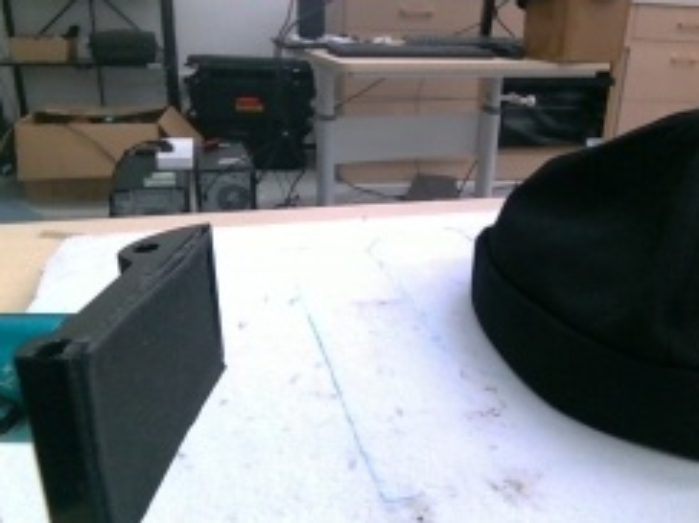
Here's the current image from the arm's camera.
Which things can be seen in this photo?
A black brimless hat, a black gripper part, a white-covered table, cardboard boxes, a desk, shelves, drawers and a black case are in view.

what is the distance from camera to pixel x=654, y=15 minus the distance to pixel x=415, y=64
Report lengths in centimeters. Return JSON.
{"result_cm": 126}

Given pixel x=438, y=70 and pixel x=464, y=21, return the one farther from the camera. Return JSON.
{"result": "pixel x=464, y=21"}

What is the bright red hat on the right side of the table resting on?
The hat is actually black, and it rests on a white surface.

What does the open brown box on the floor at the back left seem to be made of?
Cardboard

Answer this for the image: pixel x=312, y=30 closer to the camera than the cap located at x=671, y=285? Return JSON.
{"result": false}

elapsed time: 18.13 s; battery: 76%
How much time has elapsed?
18.13 s

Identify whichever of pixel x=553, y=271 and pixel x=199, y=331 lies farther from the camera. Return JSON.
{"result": "pixel x=553, y=271"}

